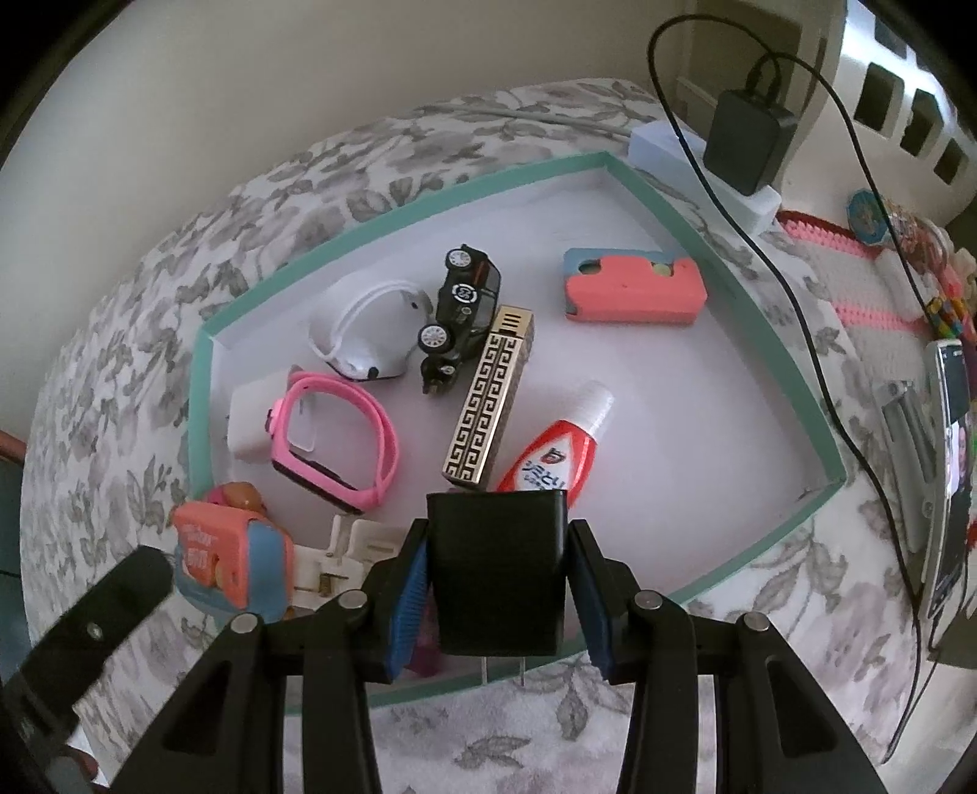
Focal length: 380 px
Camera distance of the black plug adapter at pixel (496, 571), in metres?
0.102 m.
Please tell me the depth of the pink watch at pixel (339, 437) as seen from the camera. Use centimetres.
17.7 cm.
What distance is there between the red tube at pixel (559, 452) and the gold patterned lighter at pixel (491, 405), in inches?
1.3 in.
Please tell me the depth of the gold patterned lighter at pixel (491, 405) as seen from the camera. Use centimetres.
14.8 cm.
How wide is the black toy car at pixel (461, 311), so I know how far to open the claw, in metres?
0.024 m.
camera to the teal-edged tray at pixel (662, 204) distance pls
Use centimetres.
16.9 cm.
